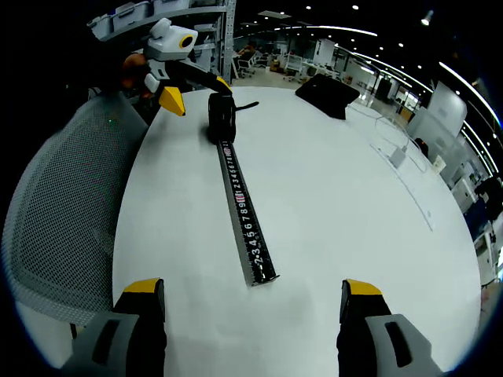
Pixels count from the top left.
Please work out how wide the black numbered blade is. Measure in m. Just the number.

0.03

